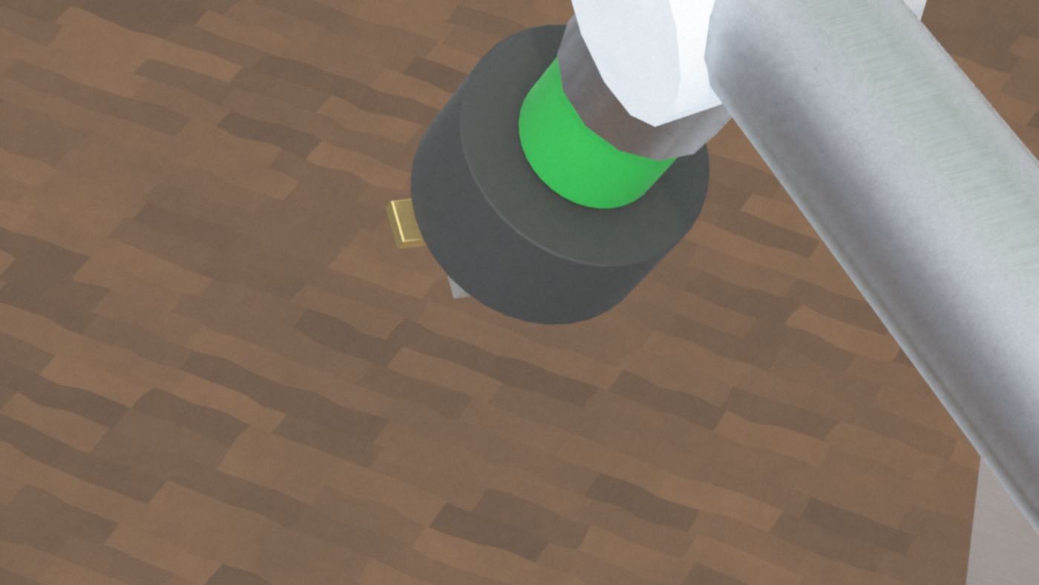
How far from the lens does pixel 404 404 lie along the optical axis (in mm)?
2336

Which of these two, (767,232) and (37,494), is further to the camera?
(767,232)

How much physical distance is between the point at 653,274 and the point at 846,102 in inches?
60.48

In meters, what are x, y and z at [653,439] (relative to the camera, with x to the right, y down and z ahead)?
(0.088, 0.096, 2.311)

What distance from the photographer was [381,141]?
253.0cm

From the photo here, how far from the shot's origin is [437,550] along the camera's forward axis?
88.25 inches

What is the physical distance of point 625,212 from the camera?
1074 millimetres

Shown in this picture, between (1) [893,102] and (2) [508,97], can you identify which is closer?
(1) [893,102]

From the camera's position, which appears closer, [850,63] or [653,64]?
[850,63]

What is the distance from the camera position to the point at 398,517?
2.26 meters

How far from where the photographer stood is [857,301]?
2404 millimetres

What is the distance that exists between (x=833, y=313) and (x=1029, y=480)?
1595mm

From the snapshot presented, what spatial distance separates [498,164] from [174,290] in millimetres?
1374

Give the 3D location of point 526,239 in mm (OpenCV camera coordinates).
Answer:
(2, -16, 1058)

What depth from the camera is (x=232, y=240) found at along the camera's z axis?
2455 millimetres

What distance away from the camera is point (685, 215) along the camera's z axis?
3.550 ft

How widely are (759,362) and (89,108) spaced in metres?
0.55

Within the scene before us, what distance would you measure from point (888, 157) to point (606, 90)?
0.516 ft

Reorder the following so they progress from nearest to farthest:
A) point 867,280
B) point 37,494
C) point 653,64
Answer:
1. point 867,280
2. point 653,64
3. point 37,494

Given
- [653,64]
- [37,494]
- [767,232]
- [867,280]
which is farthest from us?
[767,232]

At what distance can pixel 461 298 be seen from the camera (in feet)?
7.91

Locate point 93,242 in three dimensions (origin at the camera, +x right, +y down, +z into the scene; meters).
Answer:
(-0.298, -0.035, 2.455)

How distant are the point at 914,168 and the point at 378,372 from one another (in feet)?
4.95
